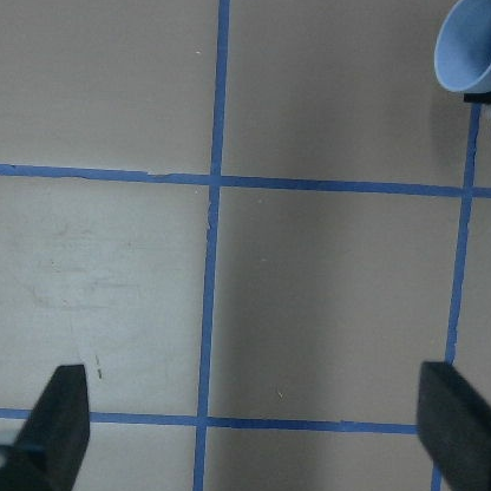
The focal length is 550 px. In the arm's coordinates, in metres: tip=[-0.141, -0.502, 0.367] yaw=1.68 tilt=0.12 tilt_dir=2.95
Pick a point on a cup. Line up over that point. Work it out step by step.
Cup: pixel (475, 40)
Spot straight below the gripper: (220, 245)
Offset right in the image ≈ 0.197 m
Offset up in the image ≈ 0.164 m
Image right, in the arm's axes = (cos(yaw), sin(yaw)) = (cos(1.68), sin(1.68)) = (-0.109, 0.994)
Image up, in the arm's axes = (-sin(yaw), cos(yaw)) = (-0.994, -0.109)
Move = offset right × image right + offset up × image up = 0.197 × (-0.109, 0.994) + 0.164 × (-0.994, -0.109) = (-0.184, 0.178) m
New position = tip + move = (-0.141, -0.502) + (-0.184, 0.178) = (-0.325, -0.324) m
Distance to move = √((-0.184)² + 0.178²) = 0.256 m
Lined up before moving (within 0.02 m)? 0.256 ≥ 0.02, so no
